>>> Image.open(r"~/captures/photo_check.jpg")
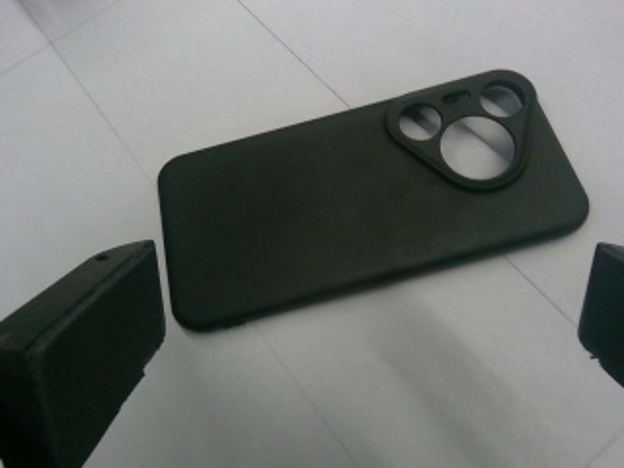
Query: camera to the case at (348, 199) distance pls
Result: 16.8 cm
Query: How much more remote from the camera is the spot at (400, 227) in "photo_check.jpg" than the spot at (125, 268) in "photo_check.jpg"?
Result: 8.1 cm
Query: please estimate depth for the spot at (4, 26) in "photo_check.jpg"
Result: 24.2 cm
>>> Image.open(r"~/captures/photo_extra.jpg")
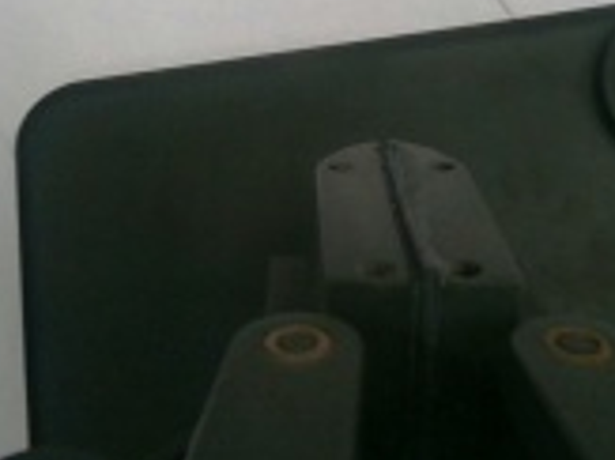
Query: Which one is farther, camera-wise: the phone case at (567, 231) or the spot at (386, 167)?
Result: The phone case at (567, 231)
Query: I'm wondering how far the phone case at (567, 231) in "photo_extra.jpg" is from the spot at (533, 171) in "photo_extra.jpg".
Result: 1.1 cm
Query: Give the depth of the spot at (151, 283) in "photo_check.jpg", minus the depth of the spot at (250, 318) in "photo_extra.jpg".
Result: -4.6 cm
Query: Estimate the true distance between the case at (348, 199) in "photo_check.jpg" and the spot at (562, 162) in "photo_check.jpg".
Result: 8.5 cm
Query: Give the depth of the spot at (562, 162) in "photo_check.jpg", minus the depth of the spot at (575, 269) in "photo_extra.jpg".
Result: 3.0 cm
